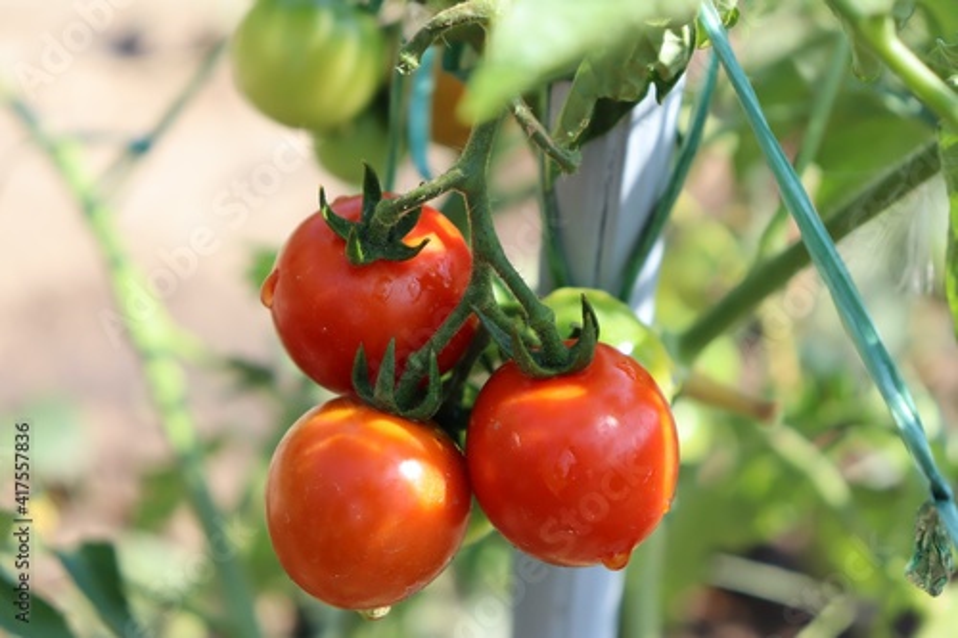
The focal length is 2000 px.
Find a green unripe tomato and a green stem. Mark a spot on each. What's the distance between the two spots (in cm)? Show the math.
Green unripe tomato: pixel (617, 330), depth ≈ 41.8 cm
Green stem: pixel (799, 253), depth ≈ 44.0 cm
Difference in the image plane ≈ 4.5 cm
Depth difference = 44.0 − 41.8 = 2.2 cm
Total distance = √(difference in the image plane² + depth difference²) = √(4.5² + 2.2²) = 5.0 cm
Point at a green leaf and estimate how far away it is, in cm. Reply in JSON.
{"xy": [623, 77], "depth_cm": 36.3}
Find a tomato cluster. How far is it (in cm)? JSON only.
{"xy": [420, 474], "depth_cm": 37.5}
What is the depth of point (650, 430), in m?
0.38
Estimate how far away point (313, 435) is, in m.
0.38
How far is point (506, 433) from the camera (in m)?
0.37
